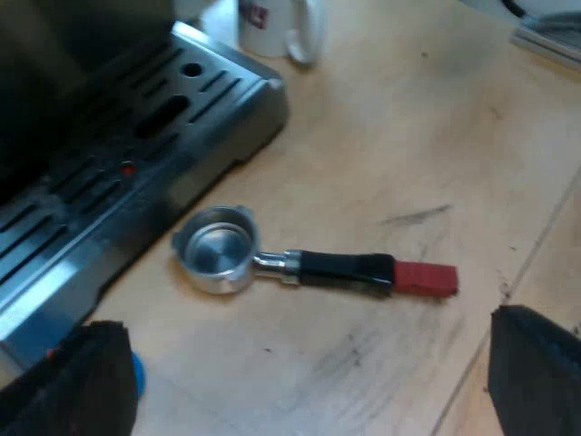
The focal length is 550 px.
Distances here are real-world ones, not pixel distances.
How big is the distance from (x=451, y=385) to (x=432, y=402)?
0.064ft

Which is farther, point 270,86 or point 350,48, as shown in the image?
point 350,48

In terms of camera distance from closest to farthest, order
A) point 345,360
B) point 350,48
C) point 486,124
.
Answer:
point 345,360 → point 486,124 → point 350,48

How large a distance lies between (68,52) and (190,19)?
0.183 meters

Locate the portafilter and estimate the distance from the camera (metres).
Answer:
(315, 268), 0.407 metres

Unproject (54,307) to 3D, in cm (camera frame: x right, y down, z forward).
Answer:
(-15.5, 4.8, 35.2)

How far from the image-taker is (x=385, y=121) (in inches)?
21.06

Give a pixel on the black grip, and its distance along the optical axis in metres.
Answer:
[344, 268], 0.406 metres

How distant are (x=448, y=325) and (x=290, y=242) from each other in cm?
13.7

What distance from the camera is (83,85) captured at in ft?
1.481

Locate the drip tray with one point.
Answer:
(54,227)

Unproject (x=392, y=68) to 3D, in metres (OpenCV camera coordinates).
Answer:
(0.100, -0.172, 0.581)

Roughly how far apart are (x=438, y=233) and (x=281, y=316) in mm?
153

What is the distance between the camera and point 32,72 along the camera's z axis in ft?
1.340

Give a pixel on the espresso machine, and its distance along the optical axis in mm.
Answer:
[137, 154], 413 mm

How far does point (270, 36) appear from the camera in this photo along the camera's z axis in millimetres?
554

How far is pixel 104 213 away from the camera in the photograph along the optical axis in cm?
38.1

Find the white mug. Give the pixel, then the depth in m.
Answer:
[272, 26], 0.545 m

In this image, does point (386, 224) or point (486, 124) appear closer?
point (386, 224)

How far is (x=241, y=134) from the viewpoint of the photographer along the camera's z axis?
1.486ft

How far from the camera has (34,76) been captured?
1.353 feet

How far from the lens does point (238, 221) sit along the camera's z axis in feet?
1.364
